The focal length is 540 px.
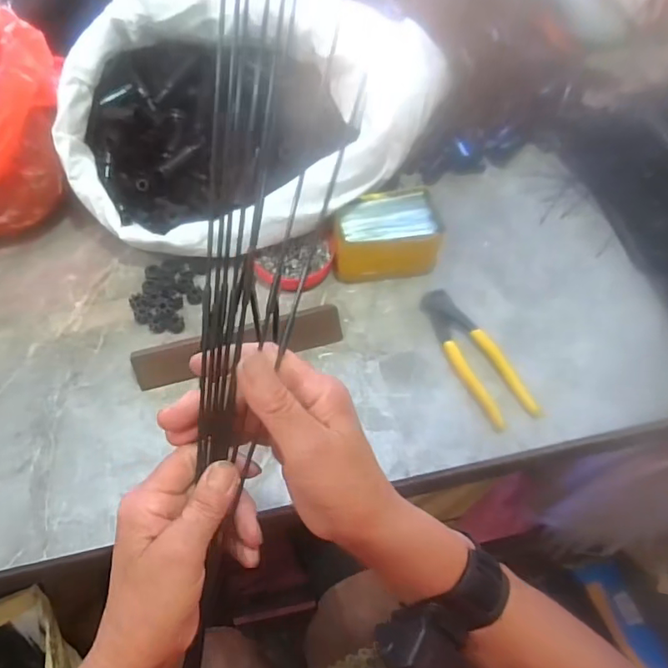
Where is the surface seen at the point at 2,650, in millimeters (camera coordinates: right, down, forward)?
(-429, 409, 587)

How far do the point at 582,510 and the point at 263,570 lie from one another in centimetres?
62.6

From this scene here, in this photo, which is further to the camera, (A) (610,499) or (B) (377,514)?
(A) (610,499)

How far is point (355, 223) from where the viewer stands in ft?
2.064

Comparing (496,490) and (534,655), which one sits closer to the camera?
(534,655)

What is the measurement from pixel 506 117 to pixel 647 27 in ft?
0.631

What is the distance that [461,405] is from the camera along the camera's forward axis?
1.779 feet

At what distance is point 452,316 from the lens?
0.600 metres

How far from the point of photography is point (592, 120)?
77.3 cm

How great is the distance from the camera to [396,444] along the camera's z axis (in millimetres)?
513

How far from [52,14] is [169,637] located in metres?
0.978

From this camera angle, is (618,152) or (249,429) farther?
(618,152)

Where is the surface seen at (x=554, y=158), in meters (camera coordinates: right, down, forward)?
(0.268, -0.210, 0.771)

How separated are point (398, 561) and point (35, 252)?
572 millimetres

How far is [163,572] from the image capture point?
0.257 metres

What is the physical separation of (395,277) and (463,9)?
0.428m

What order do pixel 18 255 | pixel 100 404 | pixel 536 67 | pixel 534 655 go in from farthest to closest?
pixel 536 67 → pixel 18 255 → pixel 100 404 → pixel 534 655

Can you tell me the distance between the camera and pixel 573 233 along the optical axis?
70.2 centimetres

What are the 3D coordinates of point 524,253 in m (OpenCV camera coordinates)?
(0.208, -0.084, 0.672)

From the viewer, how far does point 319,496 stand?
295 millimetres

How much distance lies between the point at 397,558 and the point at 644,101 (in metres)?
0.679

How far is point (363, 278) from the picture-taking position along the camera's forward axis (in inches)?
24.82

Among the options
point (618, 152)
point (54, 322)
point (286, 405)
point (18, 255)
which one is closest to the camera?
point (286, 405)
